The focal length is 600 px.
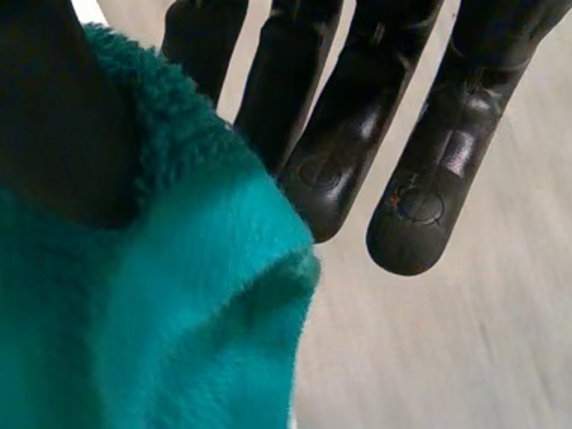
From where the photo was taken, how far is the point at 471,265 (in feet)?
1.962

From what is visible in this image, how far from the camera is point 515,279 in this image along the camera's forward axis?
593 mm

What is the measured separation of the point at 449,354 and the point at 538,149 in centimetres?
21.8

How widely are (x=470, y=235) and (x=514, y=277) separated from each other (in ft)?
0.193

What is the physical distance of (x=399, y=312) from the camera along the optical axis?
621 millimetres

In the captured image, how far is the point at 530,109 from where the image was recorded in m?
0.560

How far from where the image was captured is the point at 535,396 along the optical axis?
61.4cm

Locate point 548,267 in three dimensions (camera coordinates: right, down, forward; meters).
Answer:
(0.247, 0.051, 0.585)

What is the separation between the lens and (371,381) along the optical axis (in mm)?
643

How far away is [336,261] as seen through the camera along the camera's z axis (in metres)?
0.622

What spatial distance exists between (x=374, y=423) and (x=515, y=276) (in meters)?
0.219

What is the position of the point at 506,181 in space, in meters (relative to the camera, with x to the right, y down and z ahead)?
(0.203, -0.030, 0.576)

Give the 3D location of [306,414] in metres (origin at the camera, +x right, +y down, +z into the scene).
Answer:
(0.023, 0.227, 0.664)

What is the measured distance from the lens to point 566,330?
0.595 m

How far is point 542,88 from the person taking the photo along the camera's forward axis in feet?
1.821
